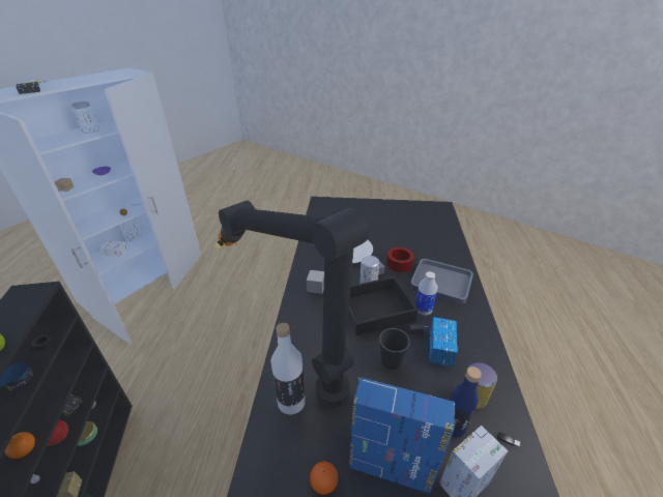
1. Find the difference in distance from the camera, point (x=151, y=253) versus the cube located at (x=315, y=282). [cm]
133 centimetres
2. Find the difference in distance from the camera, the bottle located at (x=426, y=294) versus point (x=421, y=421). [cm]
54 centimetres
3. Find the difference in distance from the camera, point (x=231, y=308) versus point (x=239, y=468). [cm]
142 centimetres
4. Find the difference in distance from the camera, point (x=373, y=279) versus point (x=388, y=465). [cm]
53 centimetres
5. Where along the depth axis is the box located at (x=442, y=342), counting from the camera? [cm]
109 centimetres
